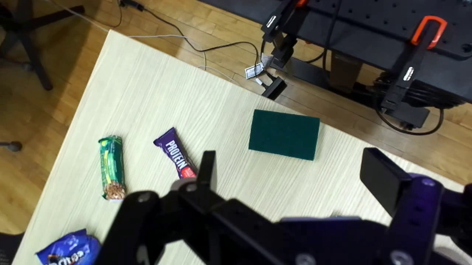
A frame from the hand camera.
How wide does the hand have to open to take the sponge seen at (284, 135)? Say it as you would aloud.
seven centimetres
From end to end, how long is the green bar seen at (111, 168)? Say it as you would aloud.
thirteen centimetres
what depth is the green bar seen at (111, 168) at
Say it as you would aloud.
fifty-four centimetres
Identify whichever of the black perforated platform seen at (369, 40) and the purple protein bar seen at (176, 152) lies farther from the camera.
the purple protein bar
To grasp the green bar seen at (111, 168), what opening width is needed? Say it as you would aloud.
five centimetres
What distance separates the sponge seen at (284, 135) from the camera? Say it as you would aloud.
forty-four centimetres
